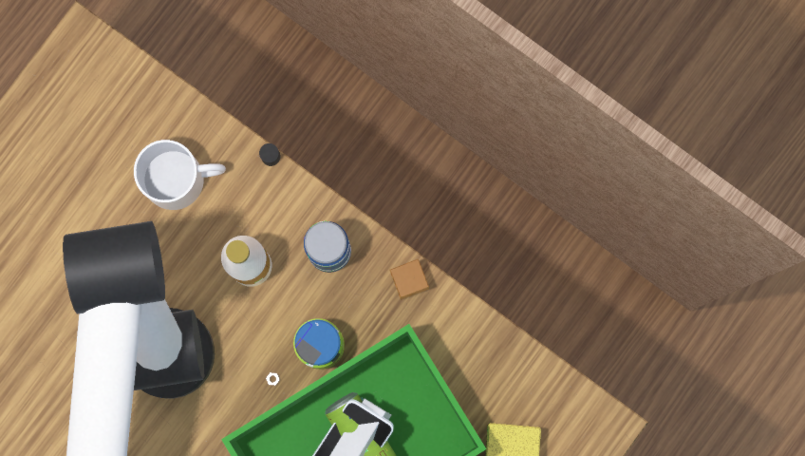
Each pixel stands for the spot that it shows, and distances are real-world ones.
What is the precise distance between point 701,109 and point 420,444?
109.3cm

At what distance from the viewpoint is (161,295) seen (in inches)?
96.94

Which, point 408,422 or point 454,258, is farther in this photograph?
point 454,258

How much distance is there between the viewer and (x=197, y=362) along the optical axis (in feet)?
9.098

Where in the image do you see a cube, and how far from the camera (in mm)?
(409, 279), 2899 mm

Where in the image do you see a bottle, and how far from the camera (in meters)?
(246,260), 2.737 meters

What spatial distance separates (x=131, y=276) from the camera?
7.981 feet

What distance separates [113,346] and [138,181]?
1.442 ft

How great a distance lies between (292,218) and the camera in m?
2.951

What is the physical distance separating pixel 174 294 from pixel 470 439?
0.469m

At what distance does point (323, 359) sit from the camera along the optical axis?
9.283ft

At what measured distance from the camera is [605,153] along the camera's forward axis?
286.8 cm

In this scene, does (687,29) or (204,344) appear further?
(687,29)

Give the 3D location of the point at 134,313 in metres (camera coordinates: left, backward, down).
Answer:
(0.322, -2.475, 0.103)

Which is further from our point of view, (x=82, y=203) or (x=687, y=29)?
(x=687, y=29)

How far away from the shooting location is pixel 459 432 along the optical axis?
2.917 m

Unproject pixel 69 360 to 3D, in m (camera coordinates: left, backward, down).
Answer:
(0.473, -2.933, 0.188)

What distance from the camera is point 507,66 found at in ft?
9.114

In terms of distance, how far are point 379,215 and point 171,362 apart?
1.005 meters
